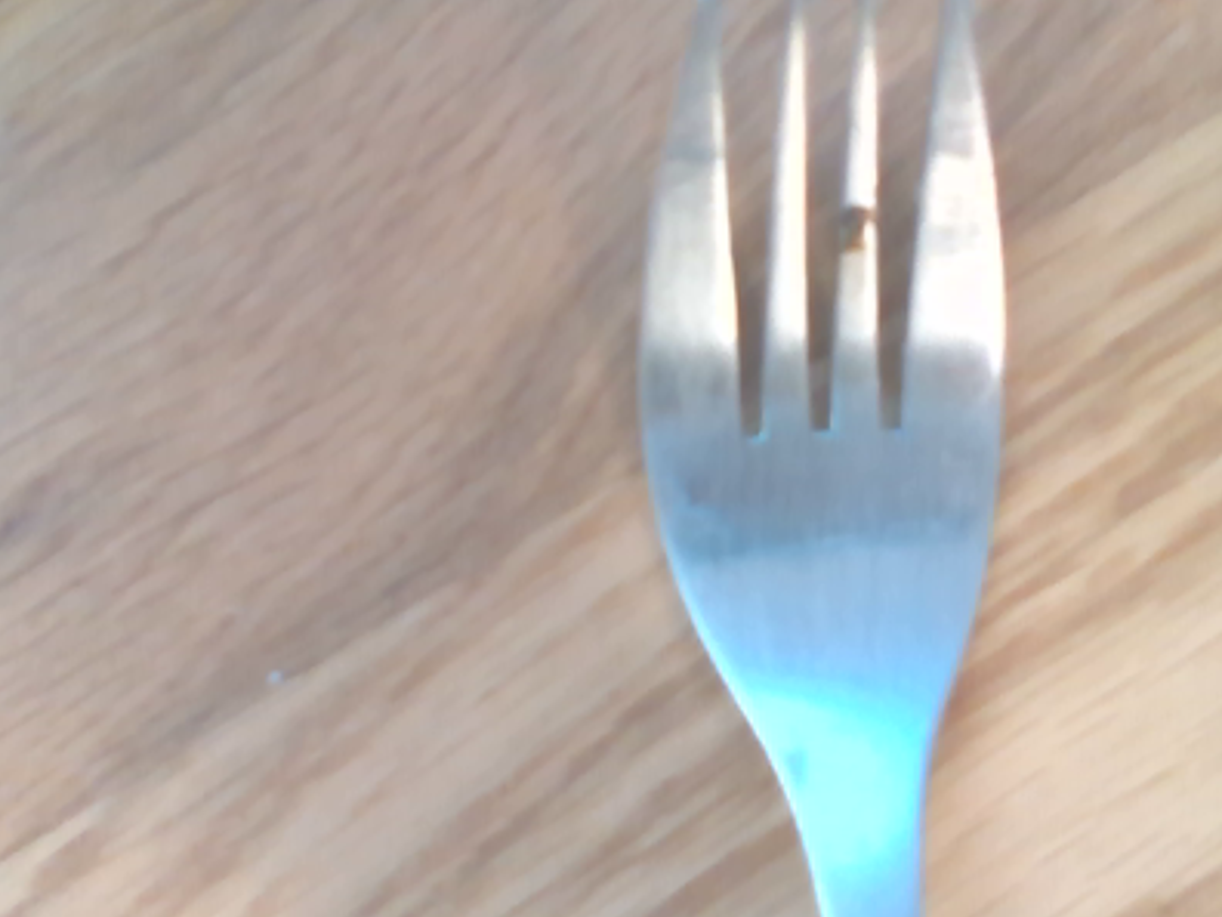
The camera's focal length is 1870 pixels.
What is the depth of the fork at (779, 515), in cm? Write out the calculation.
True size ≈ 2.5 cm
Edge pixels: (658, 515), (992, 515)
Size in the image = 992 - 658 = 334 px
Depth = focal length × true size / size in the image = 1870 × 2.5 / 334 = 14.0 cm
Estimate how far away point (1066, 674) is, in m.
0.144
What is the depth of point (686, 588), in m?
0.142
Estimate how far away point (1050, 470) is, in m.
0.145
